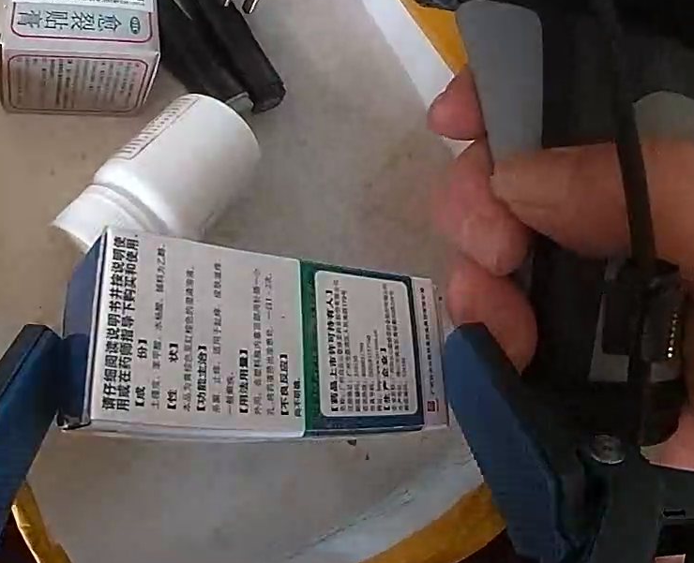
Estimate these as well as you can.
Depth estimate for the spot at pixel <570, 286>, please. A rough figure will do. about 0.11 m
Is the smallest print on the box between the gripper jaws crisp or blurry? The smallest print is blurry and hard to read.
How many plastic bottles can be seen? There is one plastic bottle.
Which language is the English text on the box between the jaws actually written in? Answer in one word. Chinese
